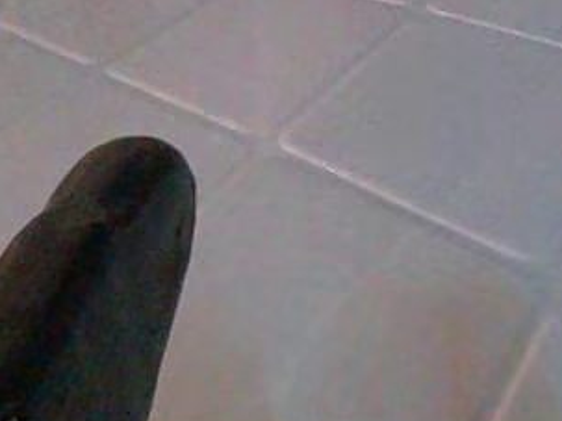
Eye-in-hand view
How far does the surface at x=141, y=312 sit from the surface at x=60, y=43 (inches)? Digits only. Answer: 11.2
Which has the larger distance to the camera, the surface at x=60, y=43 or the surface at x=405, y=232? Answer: surface at x=60, y=43
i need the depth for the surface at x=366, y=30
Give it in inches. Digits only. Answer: 11.8
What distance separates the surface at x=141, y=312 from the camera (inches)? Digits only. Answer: 3.4
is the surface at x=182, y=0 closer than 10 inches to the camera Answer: Nope
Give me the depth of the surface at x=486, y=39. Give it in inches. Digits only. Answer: 10.9
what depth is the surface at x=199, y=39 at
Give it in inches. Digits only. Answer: 12.7
